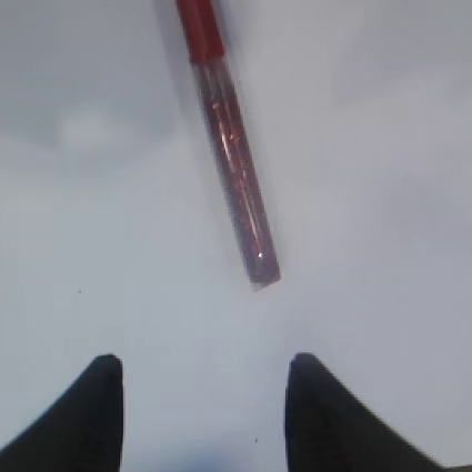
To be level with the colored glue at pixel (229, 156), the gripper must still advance 5 inches.
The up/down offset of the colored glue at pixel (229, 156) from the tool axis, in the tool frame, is 1 inch up.
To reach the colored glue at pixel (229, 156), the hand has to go right.
